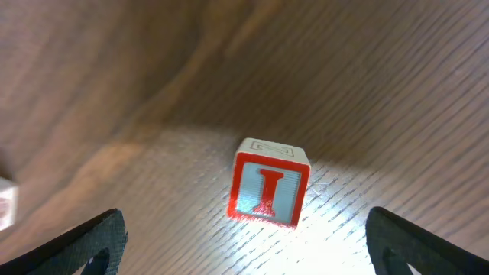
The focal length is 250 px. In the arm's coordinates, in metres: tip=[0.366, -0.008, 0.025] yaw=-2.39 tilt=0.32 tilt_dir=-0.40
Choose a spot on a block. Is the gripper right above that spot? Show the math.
Block: at (272, 166)
Where the gripper would land: (243, 219)
Gap right in the image ≈ 0.011 m
Gap up in the image ≈ 0.022 m
Image right, in the arm's axes = (cos(yaw), sin(yaw)) = (cos(-2.39), sin(-2.39)) = (-0.731, -0.683)
Image up, in the arm's axes = (-sin(yaw), cos(yaw)) = (0.683, -0.731)
Move = gap right × image right + gap up × image up = 0.011 × (-0.731, -0.683) + 0.022 × (0.683, -0.731) = (0.007, -0.024) m
Target = tip + move = (0.366, -0.008) + (0.007, -0.024) = (0.373, -0.032) m
Distance to move = √(0.007² + (-0.024)²) = 0.025 m
Lined up (within 0.02 m)? 0.025 ≥ 0.02, so no
